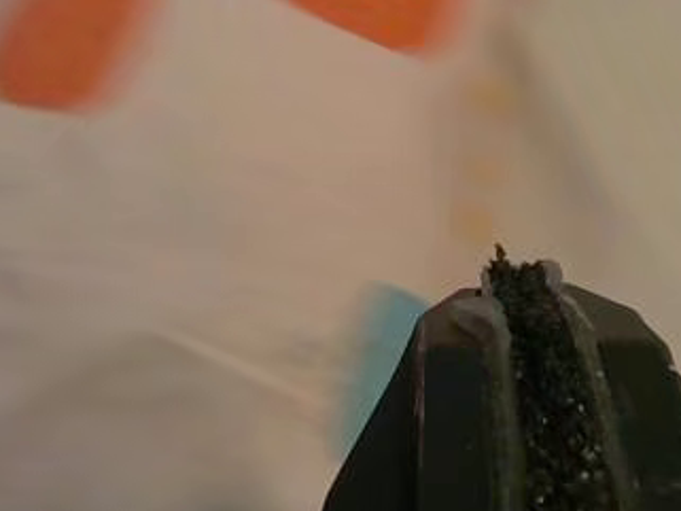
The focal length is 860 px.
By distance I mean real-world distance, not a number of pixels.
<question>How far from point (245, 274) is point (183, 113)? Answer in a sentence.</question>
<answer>I'd say 2.0in.</answer>
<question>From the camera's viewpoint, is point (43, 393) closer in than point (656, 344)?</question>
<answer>nope</answer>
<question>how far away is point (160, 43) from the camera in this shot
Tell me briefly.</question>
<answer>Close to 9.3in.</answer>
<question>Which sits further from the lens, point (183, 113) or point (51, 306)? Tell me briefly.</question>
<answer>Farther: point (183, 113)</answer>
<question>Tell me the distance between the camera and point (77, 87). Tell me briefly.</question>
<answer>Estimated at 8.6in.</answer>
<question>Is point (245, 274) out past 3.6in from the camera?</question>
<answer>yep</answer>
